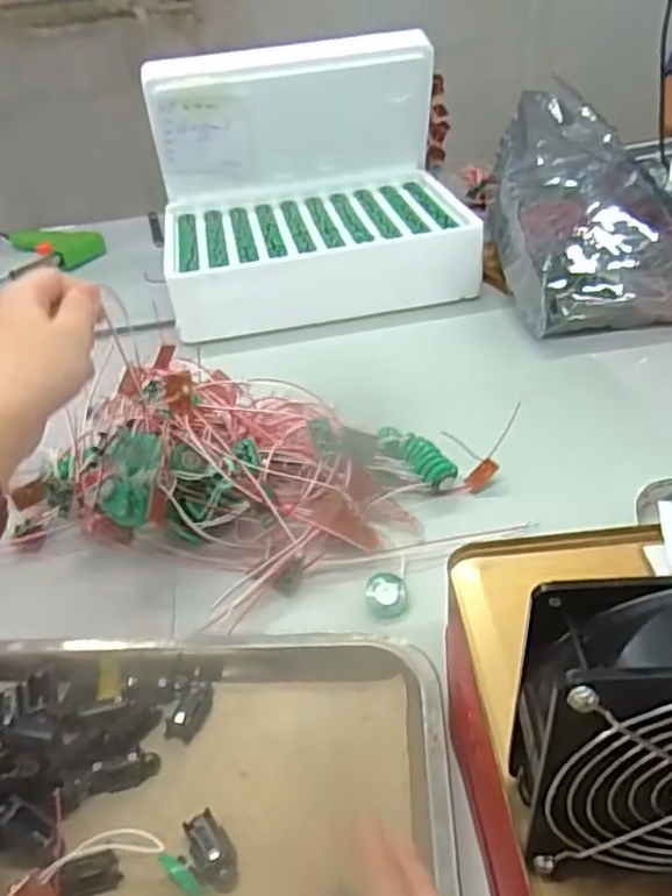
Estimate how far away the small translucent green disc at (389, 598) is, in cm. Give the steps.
Edge pixels: (387, 571), (387, 619)
Actual size ≈ 3.1 cm
Size in the image = 619 - 571 = 48 px
Focal length ≈ 720 px
Distance = focal length * actual size / size in the image = 720 * 3.1 / 48 = 46.5 cm
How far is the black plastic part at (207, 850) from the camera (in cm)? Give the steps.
Edge pixels: (193, 816), (232, 891)
Actual size ≈ 4.0 cm
Size in the image = sqrt((232 - 193)^2 + (891 - 816)^2) = 85 px
Distance = focal length * actual size / size in the image = 720 * 4.0 / 85 = 33.9 cm
